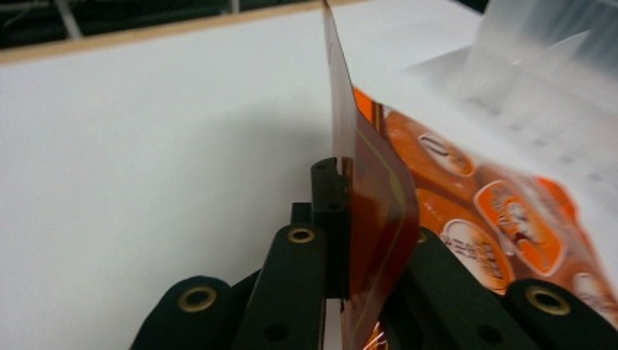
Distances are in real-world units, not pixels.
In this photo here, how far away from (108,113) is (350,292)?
0.819 feet

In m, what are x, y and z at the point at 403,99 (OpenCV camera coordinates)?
(0.094, -0.075, 0.315)

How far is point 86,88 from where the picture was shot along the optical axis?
26.6 centimetres

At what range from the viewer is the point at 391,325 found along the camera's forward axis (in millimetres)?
71

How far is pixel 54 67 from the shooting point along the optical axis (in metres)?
0.278

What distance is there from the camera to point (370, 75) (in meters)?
0.339

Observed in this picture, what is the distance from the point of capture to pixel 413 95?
323mm

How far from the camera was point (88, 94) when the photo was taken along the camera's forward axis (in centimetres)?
26.0

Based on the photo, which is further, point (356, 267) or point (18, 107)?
point (18, 107)

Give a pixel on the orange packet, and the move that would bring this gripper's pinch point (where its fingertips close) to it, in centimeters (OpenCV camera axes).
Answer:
[379,212], offset (0.5, 0.6, -4.5)

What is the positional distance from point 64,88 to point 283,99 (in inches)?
7.19

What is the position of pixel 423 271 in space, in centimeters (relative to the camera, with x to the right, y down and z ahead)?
(2.2, 1.9, 6.2)

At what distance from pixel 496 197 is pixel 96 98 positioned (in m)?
0.313

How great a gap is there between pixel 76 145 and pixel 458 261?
10.01 inches

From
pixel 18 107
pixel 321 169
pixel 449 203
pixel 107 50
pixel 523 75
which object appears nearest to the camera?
pixel 321 169

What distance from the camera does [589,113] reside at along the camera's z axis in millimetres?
254

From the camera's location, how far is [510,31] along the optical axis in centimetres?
34.2

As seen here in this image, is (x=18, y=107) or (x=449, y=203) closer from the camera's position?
(x=449, y=203)
